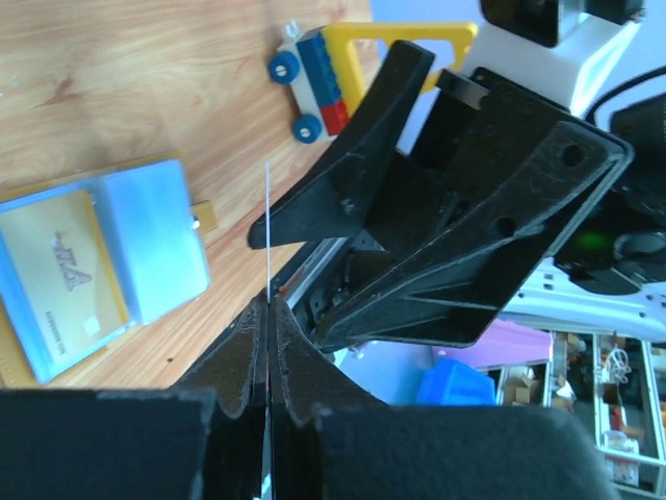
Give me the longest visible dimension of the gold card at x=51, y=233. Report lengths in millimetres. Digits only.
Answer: 85
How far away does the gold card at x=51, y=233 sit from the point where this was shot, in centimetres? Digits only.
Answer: 23.8
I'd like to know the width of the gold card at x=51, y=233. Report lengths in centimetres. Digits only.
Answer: 5.1
